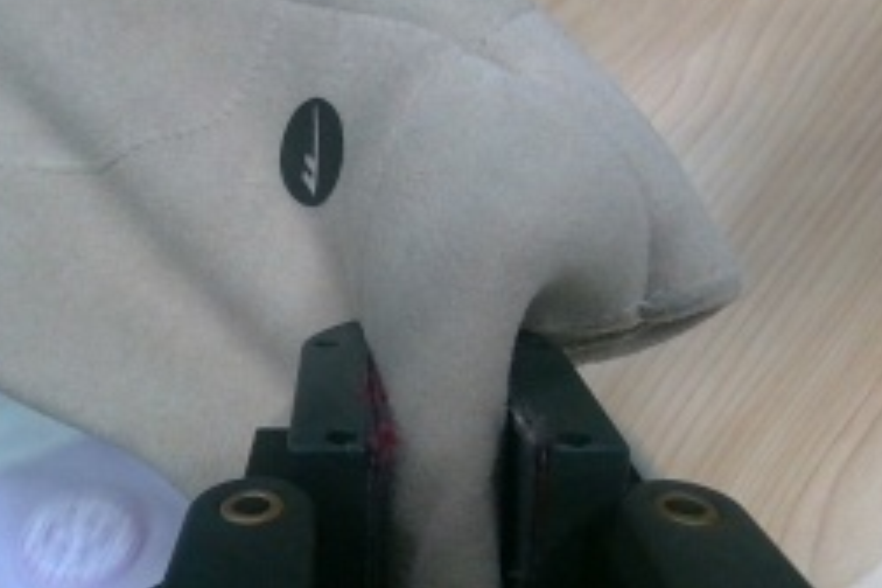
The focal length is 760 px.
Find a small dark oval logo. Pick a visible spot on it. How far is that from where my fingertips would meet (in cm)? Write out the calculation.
Where the fingertips would meet: pixel (418, 415), depth ≈ 11.4 cm
Small dark oval logo: pixel (309, 152), depth ≈ 11.9 cm
Ahead = object depth - fingertip depth = 11.9 - 11.4 = 0.5 cm
Right of the fingertips ≈ -1.7 cm
Down from the fingertips ≈ -4.1 cm
Distance = √(ahead² + right² + down²) = √(0.5² + (-1.7)² + (-4.1)²) = 4.5 cm
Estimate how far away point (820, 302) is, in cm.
23.2
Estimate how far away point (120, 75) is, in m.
0.129
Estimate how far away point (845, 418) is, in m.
0.217
